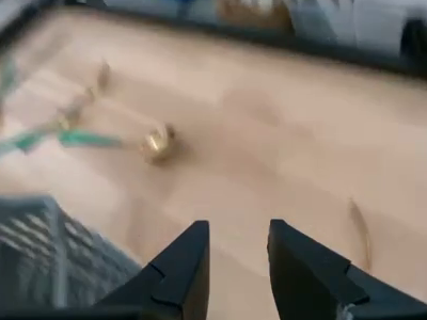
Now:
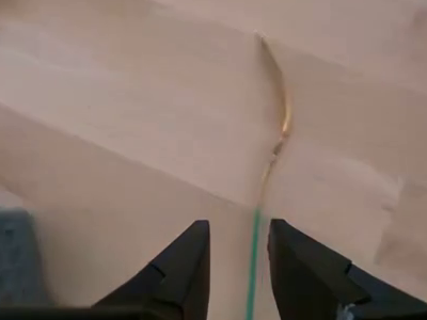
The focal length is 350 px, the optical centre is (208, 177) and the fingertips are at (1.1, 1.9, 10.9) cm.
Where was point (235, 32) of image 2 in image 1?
[335, 197]
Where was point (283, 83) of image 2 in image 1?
[367, 233]
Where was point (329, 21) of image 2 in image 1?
[404, 197]
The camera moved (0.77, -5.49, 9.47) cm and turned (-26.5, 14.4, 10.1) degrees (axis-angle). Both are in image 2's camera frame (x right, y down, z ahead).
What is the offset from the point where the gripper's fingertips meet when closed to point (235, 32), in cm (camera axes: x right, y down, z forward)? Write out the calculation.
In image 1: (335, 197)
Lens distortion: small
With the camera's turn undone = (335, 197) rotated by (26.5, -14.4, -10.1) degrees = (235, 14)
Parallax in y = 14 − 32 = -18 px
Pixels from centre = 14 − 177 = -163 px
Depth = (focal length × move down − pixels from centre × move ahead) / parallax = (350 × (-5.49) − (-163) × 9.47) / (-18) = (-1921.5 − (-1543.61)) / (-18) = -377.89 / (-18) = 21.0 cm
Right of the camera = (x − centre x) × depth / focal length = (235 − 208) × 21.0 / 350 = 1.6 cm
Down from the camera = (y − centre y) × depth / focal length = (32 − 177) × 21.0 / 350 = -8.7 cm
From the fingertips = (right, down, depth) − fingertips = (1.6, -8.7, 21.0) − (1.1, 1.9, 10.9) = (0.5, -10.6, 10.1) cm
Would closing now pinch that exact spot? no
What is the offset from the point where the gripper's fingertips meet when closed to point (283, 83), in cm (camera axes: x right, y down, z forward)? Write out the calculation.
In image 1: (367, 233)
Lens distortion: small
With the camera's turn undone = (367, 233) rotated by (26.5, -14.4, -10.1) degrees = (267, 48)
Parallax in y = 48 − 83 = -35 px
Pixels from centre = 48 − 177 = -129 px
Depth = (focal length × move down − pixels from centre × move ahead) / parallax = (350 × (-5.49) − (-129) × 9.47) / (-35) = (-1921.5 − (-1221.63)) / (-35) = -699.87 / (-35) = 20.0 cm
Right of the camera = (x − centre x) × depth / focal length = (283 − 208) × 20.0 / 350 = 4.3 cm
Down from the camera = (y − centre y) × depth / focal length = (83 − 177) × 20.0 / 350 = -5.4 cm
From the fingertips = (right, down, depth) − fingertips = (4.3, -5.4, 20.0) − (1.1, 1.9, 10.9) = (3.2, -7.3, 9.1) cm
Would closing now pinch that exact spot? no
